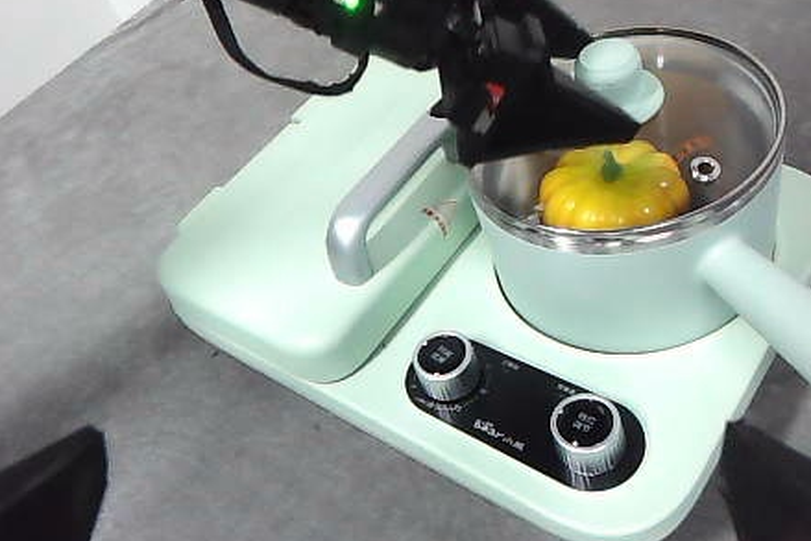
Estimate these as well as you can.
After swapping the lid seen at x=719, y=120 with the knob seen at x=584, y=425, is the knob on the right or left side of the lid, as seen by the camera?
Right.
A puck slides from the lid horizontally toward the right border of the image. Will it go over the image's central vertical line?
No.
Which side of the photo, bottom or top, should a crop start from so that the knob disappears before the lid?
Bottom.
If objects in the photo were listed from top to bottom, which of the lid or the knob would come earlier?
The lid.
